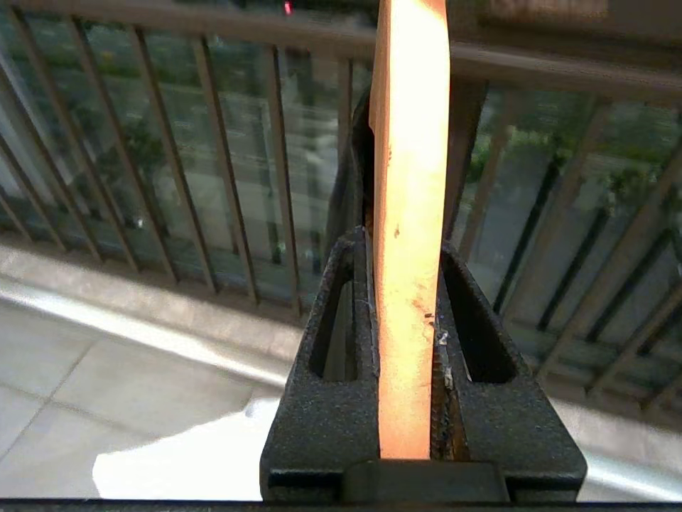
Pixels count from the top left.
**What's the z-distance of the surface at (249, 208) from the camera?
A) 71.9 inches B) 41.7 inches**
B

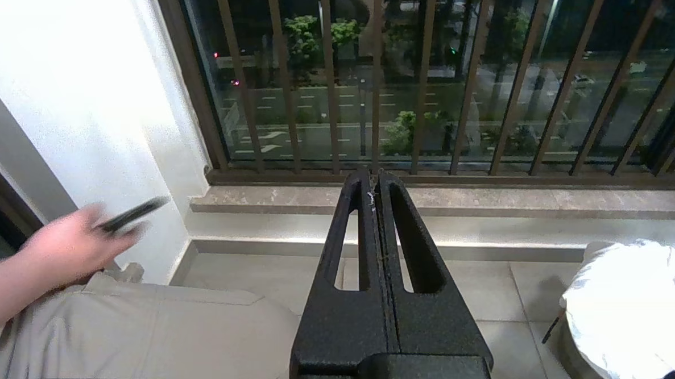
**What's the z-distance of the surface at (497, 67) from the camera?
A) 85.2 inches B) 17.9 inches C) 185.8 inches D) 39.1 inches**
D

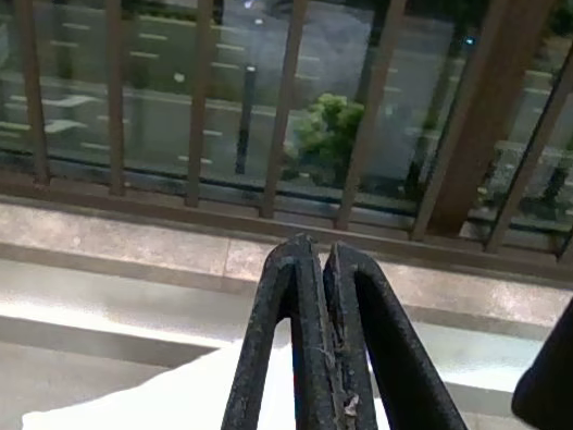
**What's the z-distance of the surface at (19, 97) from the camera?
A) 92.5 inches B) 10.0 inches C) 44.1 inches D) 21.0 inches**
C

